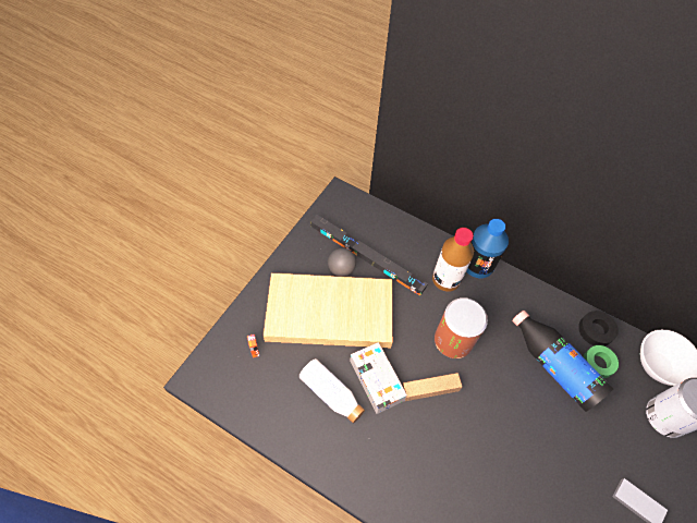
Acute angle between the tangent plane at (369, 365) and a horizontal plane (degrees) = 0 degrees
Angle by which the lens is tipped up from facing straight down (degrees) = 31 degrees
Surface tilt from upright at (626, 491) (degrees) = 90 degrees
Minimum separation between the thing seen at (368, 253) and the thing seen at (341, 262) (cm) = 1.9 centimetres
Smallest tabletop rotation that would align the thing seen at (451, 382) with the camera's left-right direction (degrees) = 11 degrees
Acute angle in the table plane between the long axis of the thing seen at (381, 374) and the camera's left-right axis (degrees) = 64 degrees
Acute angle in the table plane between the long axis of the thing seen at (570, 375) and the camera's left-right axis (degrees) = 54 degrees
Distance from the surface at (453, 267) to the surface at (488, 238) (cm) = 8.6 centimetres
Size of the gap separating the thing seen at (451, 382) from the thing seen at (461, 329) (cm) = 3.5 centimetres
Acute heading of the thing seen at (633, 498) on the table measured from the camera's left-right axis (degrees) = 39 degrees
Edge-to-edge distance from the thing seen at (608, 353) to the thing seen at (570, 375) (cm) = 1.2 centimetres
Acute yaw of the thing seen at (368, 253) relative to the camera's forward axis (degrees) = 58 degrees
